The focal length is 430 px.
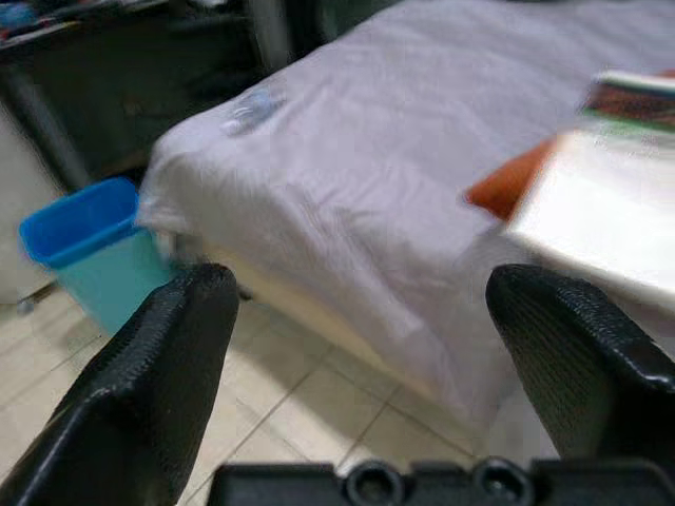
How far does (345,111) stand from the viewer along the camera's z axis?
0.81m

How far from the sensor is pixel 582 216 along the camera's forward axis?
1.014 ft

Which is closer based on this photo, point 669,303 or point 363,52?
point 669,303

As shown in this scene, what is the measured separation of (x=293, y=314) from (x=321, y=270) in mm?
290

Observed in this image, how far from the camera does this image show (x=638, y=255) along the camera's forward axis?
0.930ft

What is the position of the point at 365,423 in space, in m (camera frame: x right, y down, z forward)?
(0.057, 0.341, 0.827)

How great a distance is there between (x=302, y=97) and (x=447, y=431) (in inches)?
28.14

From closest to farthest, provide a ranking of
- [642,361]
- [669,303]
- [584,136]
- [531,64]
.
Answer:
[642,361] < [669,303] < [584,136] < [531,64]

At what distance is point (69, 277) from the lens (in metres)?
0.93

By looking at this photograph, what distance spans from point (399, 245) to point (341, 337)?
29.9cm

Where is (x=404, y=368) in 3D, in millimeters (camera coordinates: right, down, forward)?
(94, 167, 588)

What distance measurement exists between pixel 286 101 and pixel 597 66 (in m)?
0.59

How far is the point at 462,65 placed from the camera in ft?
2.89

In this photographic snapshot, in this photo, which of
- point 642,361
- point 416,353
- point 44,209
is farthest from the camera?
point 44,209

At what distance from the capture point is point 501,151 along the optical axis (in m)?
0.63

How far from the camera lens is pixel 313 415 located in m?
0.86

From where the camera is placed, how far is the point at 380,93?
84.7cm

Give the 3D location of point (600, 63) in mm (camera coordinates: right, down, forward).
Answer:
(493, -343, 793)

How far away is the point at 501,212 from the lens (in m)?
0.39

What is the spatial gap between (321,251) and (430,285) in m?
0.17

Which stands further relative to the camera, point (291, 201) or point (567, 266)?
point (291, 201)

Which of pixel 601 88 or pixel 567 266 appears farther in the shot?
pixel 601 88

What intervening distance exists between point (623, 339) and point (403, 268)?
482 millimetres
